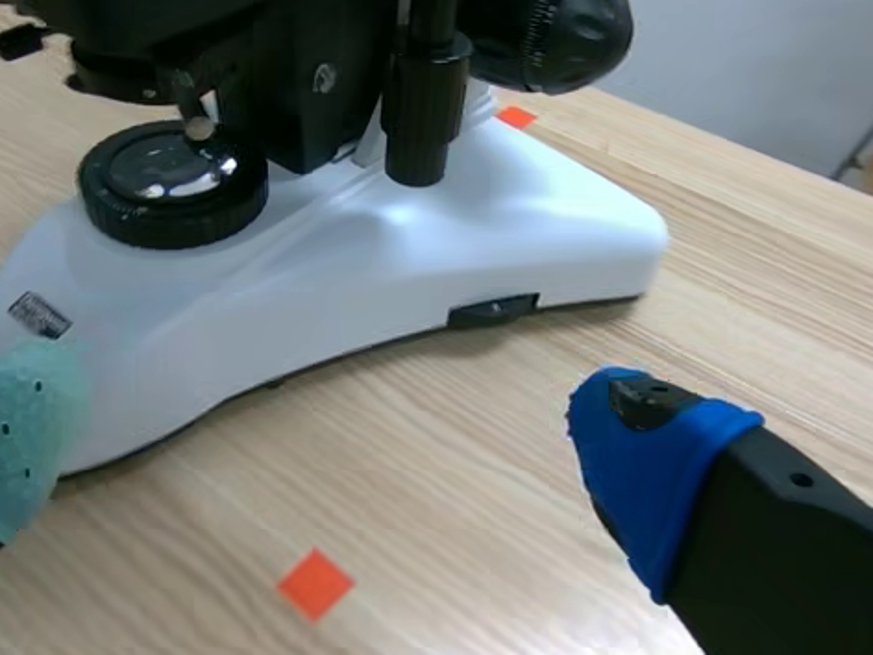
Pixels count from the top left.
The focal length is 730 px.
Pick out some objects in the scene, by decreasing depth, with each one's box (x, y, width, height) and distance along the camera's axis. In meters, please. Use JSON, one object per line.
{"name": "orange square sticker", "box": [498, 105, 38, 25], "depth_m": 0.461}
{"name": "orange square sticker", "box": [277, 550, 78, 72], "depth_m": 0.243}

